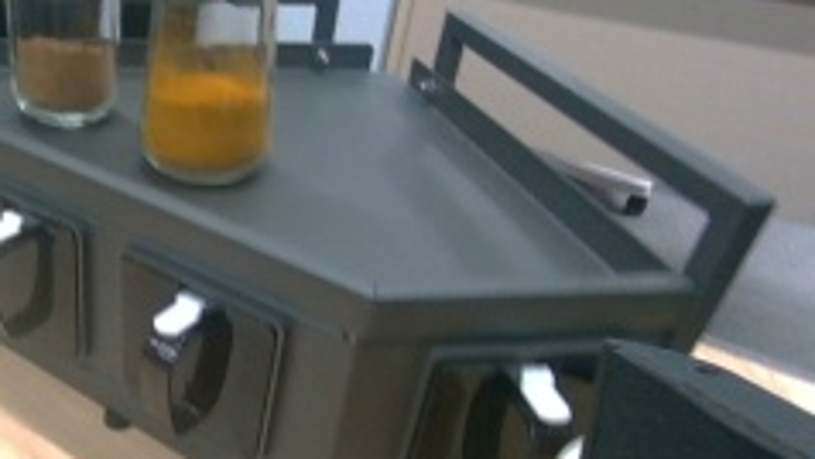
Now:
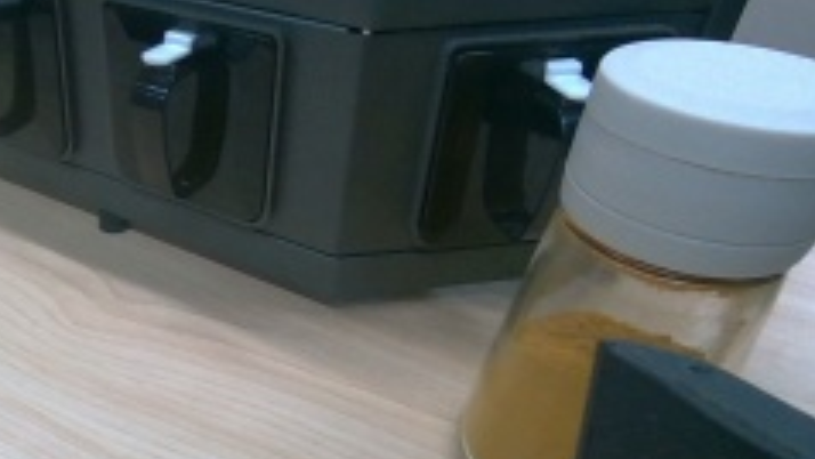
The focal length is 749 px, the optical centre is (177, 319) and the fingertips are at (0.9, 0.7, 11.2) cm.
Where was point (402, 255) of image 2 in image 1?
out of view
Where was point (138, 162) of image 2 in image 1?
[143, 396]
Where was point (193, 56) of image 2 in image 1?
[201, 323]
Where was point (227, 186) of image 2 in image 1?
[225, 425]
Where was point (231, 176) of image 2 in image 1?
[229, 415]
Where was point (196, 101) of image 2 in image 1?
[201, 348]
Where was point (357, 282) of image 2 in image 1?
out of view
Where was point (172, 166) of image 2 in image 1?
[175, 401]
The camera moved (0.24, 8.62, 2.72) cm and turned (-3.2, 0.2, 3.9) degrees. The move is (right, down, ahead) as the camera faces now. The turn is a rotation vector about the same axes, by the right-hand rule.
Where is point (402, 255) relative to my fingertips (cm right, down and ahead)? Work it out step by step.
In image 1: out of view, so can't triangulate
Depth: about 31.7 cm
Right of the camera = (x - centre x) * depth / focal length = (402 - 177) * 31.7 / 749 = 9.5 cm
Down from the camera = (y - centre y) * depth / focal length = (255 - 319) * 31.7 / 749 = -2.7 cm
Offset = (right, down, depth) - fingertips = (9.5, -2.7, 31.7) - (0.9, 0.7, 11.2) = (8.6, -3.4, 20.5) cm
Between the fingers? no
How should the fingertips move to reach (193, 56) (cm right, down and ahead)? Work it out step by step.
In image 1: (201, 323)
Lens distortion: small
With the camera's turn undone = (201, 323) rotated by (3.2, -0.2, -3.9) degrees = (197, 280)
Shift in y = 280 - 56 = 224 px
Pixels from centre = 280 - 319 = -39 px
Depth = (focal length * move down - pixels from centre * move ahead) / shift = (749 * 8.62 - (-39) * 2.72) / 224 = (6456.38 - (-106.08)) / 224 = 6562.46 / 224 = 29.3 cm
Right of the camera = (x - centre x) * depth / focal length = (193 - 177) * 29.3 / 749 = 0.6 cm
Down from the camera = (y - centre y) * depth / focal length = (56 - 319) * 29.3 / 749 = -10.3 cm
Offset = (right, down, depth) - fingertips = (0.6, -10.3, 29.3) - (0.9, 0.7, 11.2) = (-0.3, -11.0, 18.1) cm
Between the fingers? no
